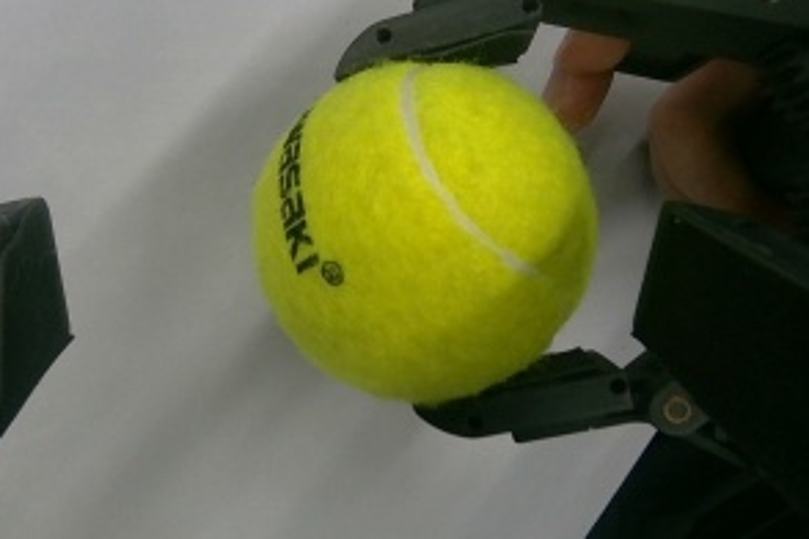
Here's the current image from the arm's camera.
Tell me the distance from the viewpoint to the tennis ball seen at (425, 204).
=> 93 millimeters.
Determine the physical width of the tennis ball seen at (425, 204).
=> 61 millimeters.
